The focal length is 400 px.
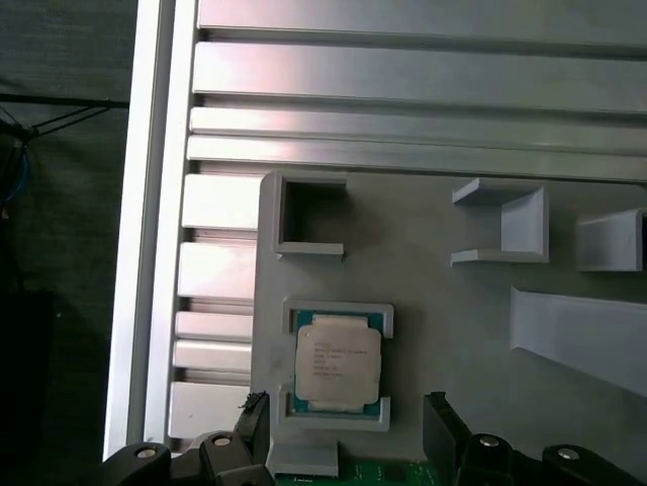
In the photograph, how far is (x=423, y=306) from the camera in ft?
0.721

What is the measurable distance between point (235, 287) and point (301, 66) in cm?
13.4

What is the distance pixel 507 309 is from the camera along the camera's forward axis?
0.219 meters

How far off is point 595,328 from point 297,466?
0.475 ft

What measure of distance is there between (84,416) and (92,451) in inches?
3.66

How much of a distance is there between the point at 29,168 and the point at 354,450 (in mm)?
1262

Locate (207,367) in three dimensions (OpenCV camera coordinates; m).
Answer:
(-0.065, 0.068, 0.228)

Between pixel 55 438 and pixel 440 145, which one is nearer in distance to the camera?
pixel 440 145

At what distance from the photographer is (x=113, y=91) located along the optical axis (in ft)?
3.669

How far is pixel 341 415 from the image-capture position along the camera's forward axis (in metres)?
0.207

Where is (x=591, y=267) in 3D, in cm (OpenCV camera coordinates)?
(14.2, 1.1, 20.9)

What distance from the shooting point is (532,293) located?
0.202 meters

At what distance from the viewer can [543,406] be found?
216mm

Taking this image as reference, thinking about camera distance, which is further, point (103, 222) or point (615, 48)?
point (103, 222)

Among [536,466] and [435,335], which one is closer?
[536,466]

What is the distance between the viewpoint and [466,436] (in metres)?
0.110

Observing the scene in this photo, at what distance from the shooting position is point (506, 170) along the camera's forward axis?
229 mm

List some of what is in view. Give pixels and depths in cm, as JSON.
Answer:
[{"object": "cpu", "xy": [339, 362], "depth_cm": 20.4}, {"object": "grey holder", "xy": [523, 225], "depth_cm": 19.8}]
